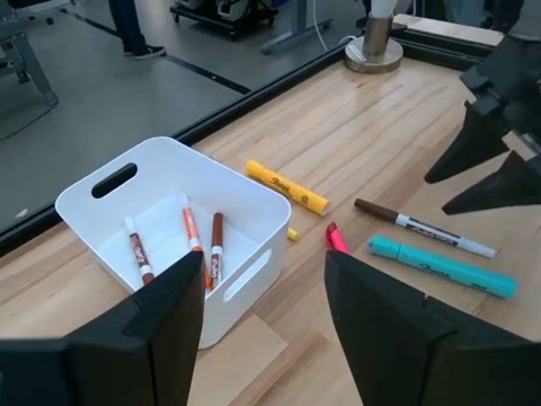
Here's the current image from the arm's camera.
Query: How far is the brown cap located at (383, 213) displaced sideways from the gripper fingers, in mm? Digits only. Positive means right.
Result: 146
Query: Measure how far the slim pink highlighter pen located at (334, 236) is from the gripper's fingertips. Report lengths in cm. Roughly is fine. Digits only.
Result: 27
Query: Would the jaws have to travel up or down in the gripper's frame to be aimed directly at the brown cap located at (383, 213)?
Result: down
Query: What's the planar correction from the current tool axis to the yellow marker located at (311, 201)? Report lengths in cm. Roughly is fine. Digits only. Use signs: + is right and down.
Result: (7, 8)
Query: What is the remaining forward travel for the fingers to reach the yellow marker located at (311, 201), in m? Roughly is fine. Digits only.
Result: 0.28
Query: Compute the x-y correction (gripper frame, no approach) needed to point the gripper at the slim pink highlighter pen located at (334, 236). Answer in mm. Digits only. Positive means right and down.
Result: (88, 98)
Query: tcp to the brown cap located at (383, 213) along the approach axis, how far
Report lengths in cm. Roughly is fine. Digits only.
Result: 26
